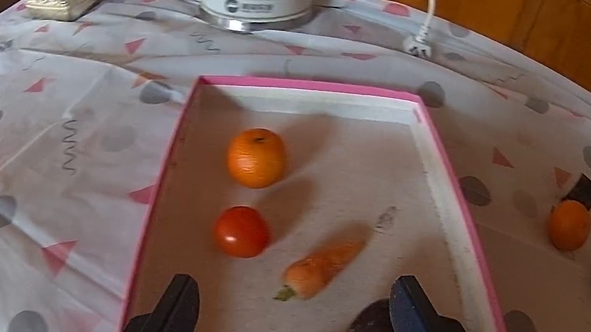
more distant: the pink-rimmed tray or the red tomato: the pink-rimmed tray
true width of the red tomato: 0.030 m
